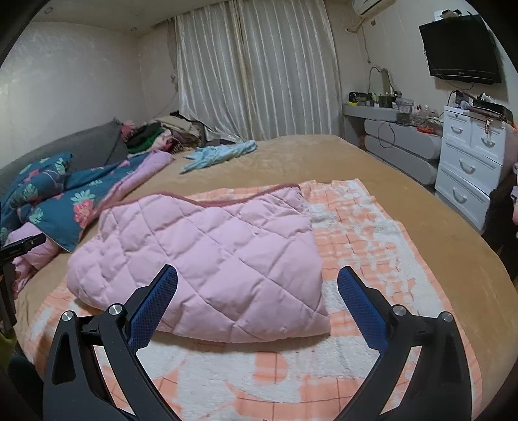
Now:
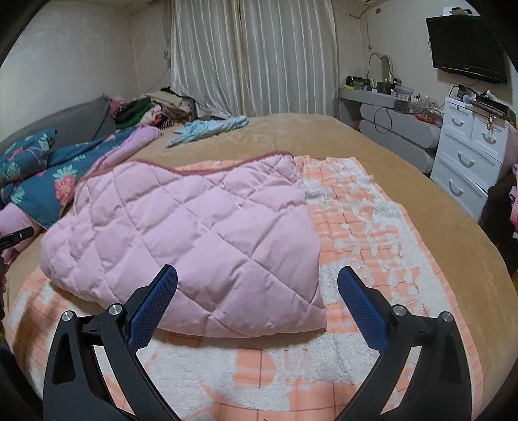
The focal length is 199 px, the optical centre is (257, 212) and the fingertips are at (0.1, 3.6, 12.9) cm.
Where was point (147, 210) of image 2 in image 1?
[175, 238]
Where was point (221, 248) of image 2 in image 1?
[242, 270]
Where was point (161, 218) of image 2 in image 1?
[189, 246]
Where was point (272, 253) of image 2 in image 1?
[284, 273]
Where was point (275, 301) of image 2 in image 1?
[286, 310]
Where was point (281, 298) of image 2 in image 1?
[292, 307]
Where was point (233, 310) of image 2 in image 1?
[253, 318]
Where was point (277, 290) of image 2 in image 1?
[288, 302]
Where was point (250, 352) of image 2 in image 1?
[267, 355]
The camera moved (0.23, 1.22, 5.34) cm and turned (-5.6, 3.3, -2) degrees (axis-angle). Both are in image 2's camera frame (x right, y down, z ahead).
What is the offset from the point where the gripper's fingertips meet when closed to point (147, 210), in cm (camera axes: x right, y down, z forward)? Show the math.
Match in image 1: (175, 238)
Lens distortion: too large to triangulate
Depth: about 26.1 cm
Right of the camera: about -16.3 cm
Down from the camera: about -0.3 cm
From the fingertips = (right, down, depth) - fingertips = (-16.3, -0.3, 26.1) - (0.1, 3.6, 12.9) = (-16.4, -3.9, 13.2) cm
Would closing now pinch that exact spot? no
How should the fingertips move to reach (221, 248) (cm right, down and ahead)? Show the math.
Match in image 1: (242, 270)
Lens distortion: small
Without the rotation = (242, 270) rotated by (5.6, -3.3, 2) degrees = (229, 249)
Disparity in x = 229 - 221 = 8 px, too small to triangulate
Depth: about 20.7 cm
Right of the camera: about -3.9 cm
Down from the camera: about 3.9 cm
From the fingertips = (right, down, depth) - fingertips = (-3.9, 3.9, 20.7) - (0.1, 3.6, 12.9) = (-4.0, 0.3, 7.8) cm
Would closing now pinch that exact spot? no
